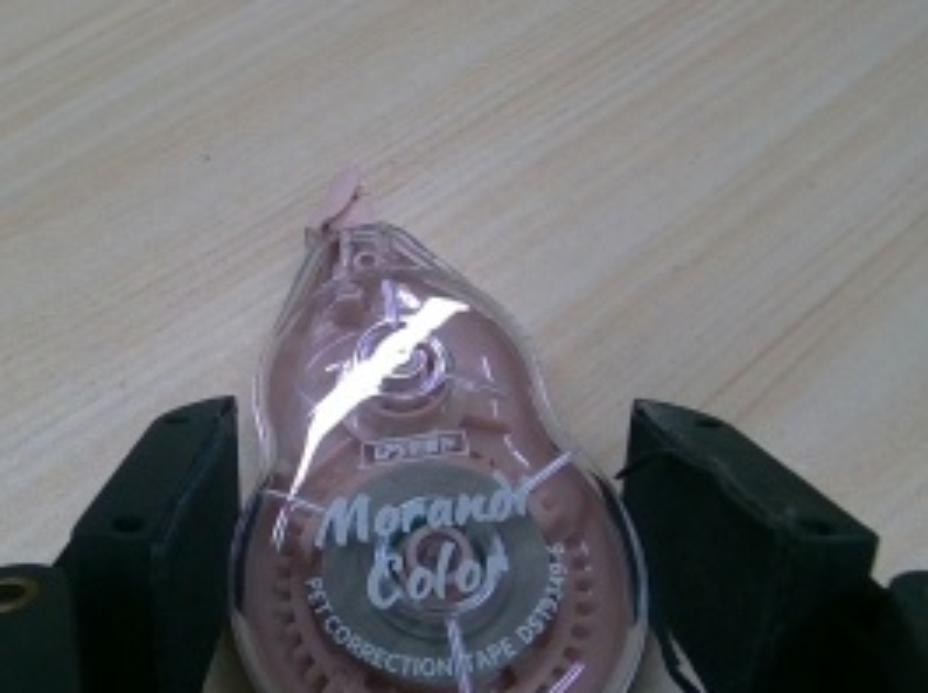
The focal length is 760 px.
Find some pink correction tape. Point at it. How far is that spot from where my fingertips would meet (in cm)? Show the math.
Where the fingertips would meet: at (432, 470), depth ≈ 11.4 cm
Pink correction tape: at (435, 579), depth ≈ 8.0 cm
Ahead = object depth − fingertip depth = 8.0 − 11.4 = -3.4 cm
Right of the fingertips ≈ -0.2 cm
Down from the fingertips ≈ 0.9 cm
Total distance = √(ahead² + right² + down²) = √((-3.4)² + (-0.2)² + 0.9²) = 3.5 cm
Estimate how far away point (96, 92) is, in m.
0.156
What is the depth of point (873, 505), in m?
0.112
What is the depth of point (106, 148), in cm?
14.8
